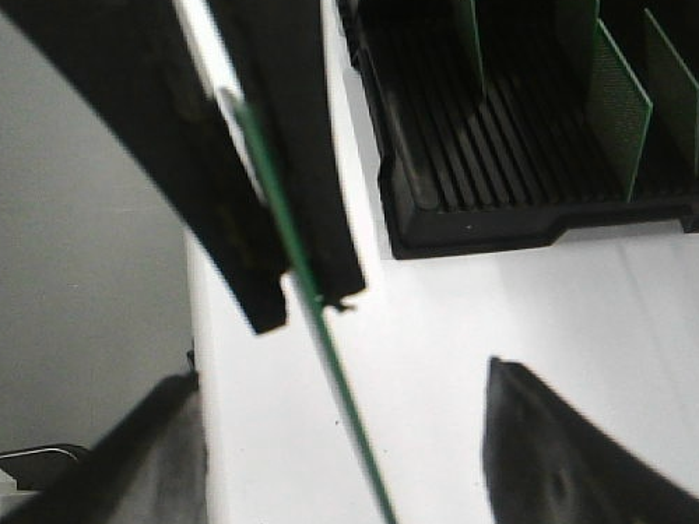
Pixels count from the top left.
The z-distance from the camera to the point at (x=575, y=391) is 34.6 cm.
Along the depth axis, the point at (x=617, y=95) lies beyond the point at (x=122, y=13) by 26.8 cm.
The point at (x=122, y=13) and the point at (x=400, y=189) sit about 29.0 cm from each other.
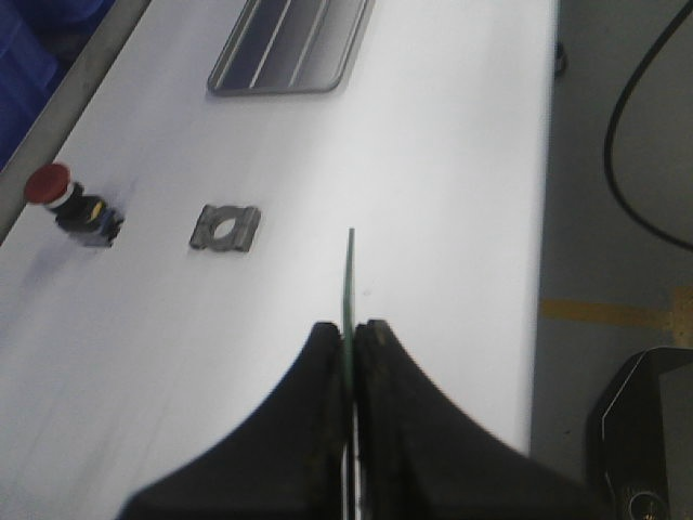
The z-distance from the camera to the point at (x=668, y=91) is 128.0 cm.
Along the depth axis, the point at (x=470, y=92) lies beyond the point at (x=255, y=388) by 8.9 cm.
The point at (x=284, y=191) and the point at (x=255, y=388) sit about 16.7 cm from each other.
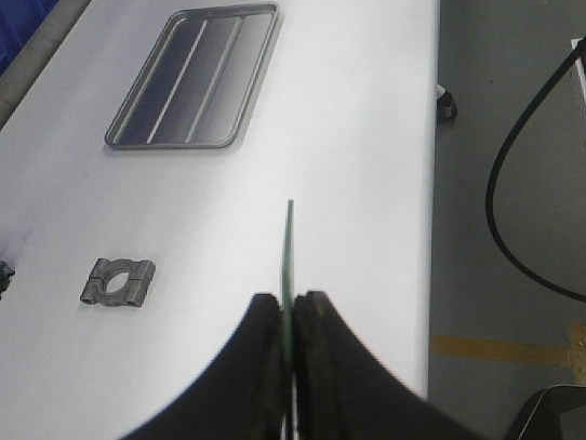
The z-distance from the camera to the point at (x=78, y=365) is 40.3 cm.
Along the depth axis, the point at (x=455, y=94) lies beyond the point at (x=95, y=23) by 78.9 cm.
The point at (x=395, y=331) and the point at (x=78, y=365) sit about 23.6 cm from each other.
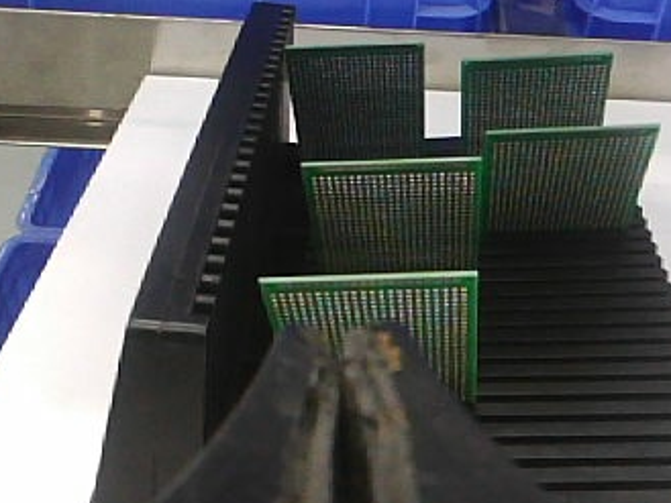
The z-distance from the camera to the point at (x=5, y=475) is 34.0 cm.
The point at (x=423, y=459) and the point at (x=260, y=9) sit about 38.3 cm from each other.
